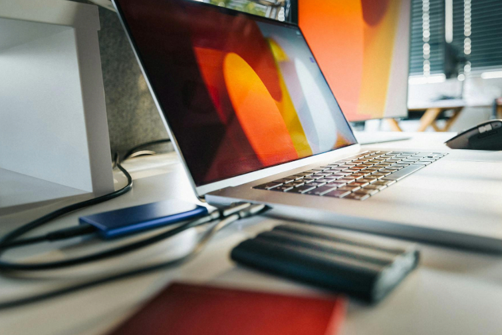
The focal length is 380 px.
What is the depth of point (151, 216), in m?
0.307
